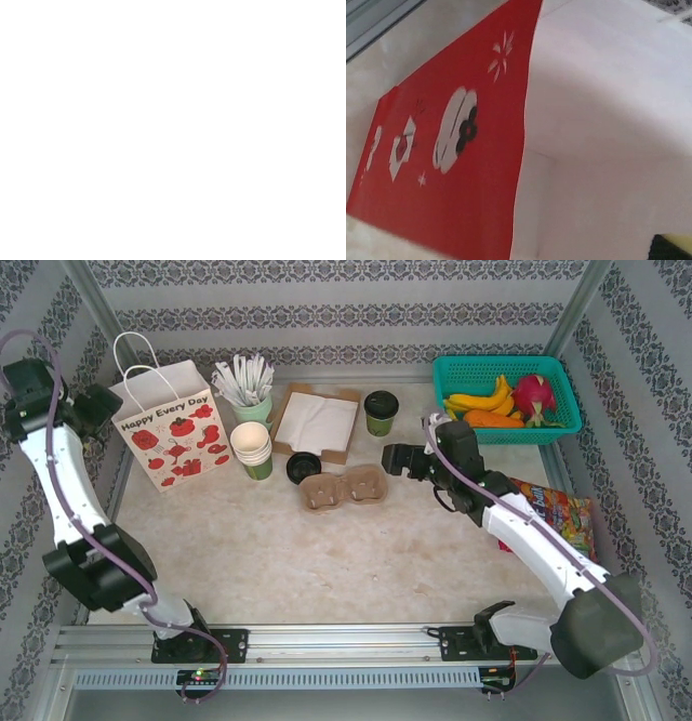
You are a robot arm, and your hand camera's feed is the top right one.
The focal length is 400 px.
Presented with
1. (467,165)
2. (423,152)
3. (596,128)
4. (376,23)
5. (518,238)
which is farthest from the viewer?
(518,238)

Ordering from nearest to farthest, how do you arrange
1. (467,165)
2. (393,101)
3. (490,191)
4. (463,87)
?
(490,191), (467,165), (463,87), (393,101)

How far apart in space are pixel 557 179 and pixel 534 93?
0.185m

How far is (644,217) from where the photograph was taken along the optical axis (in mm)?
337

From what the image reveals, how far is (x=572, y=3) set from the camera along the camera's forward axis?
173 mm

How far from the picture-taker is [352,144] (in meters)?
0.343

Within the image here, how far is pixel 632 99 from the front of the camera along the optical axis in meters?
0.259

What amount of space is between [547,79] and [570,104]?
1.58 inches

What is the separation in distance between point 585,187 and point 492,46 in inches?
10.66

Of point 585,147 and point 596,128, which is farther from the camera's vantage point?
point 585,147

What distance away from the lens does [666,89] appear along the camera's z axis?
0.233 meters

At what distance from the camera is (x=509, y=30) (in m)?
0.160

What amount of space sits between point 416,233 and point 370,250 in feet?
0.634

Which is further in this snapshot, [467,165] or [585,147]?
[585,147]

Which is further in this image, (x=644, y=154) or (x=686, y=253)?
(x=644, y=154)

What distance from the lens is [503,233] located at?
12.5cm

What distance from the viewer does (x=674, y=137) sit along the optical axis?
0.975 ft

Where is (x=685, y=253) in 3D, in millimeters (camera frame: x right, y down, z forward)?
(34, 25, 87)

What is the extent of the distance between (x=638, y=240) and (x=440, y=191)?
215 mm

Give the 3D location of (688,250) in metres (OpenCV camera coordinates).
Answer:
(0.035, 0.025, 0.088)

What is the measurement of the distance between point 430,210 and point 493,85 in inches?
2.51

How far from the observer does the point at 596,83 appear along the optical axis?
9.88 inches

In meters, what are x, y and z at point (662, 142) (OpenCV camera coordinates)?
(0.105, 0.009, 0.311)
